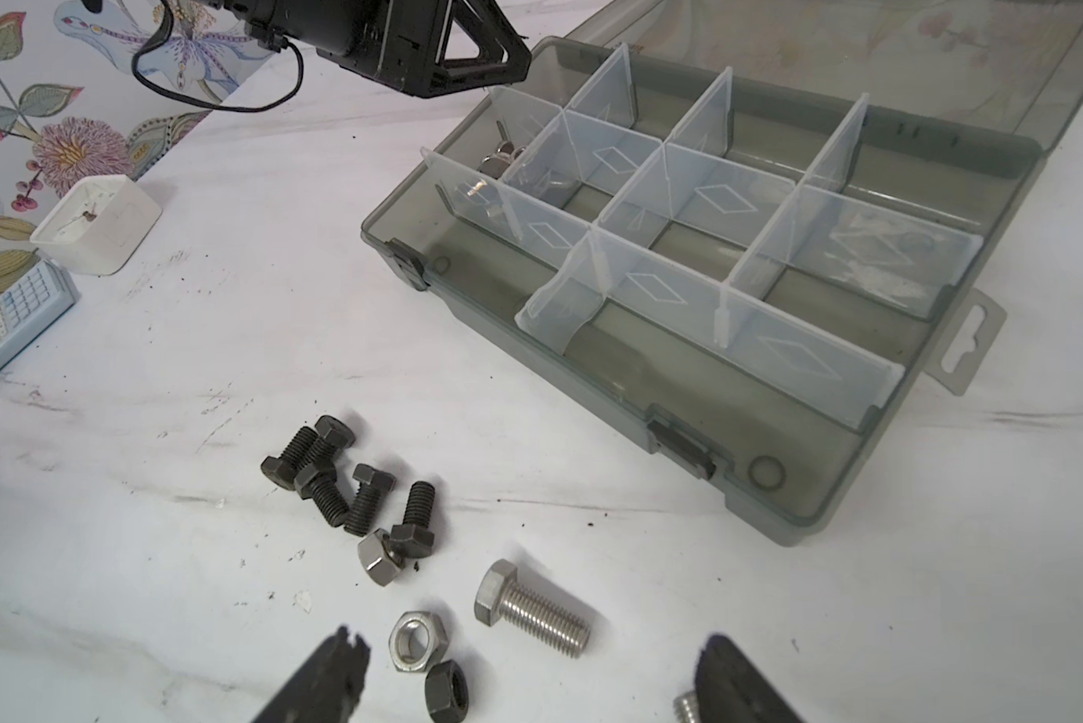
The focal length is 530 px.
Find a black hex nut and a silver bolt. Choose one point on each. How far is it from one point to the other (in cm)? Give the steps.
Black hex nut: pixel (443, 677), depth ≈ 22.4 cm
Silver bolt: pixel (505, 599), depth ≈ 23.2 cm
Offset in the image plane ≈ 3.8 cm
Depth offset = 23.2 - 22.4 = 0.8 cm
Distance = sqrt(offset in the image plane^2 + depth offset^2) = sqrt(3.8^2 + 0.8^2) = 3.9 cm
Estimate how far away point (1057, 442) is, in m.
0.215
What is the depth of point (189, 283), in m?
0.457
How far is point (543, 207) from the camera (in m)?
0.287
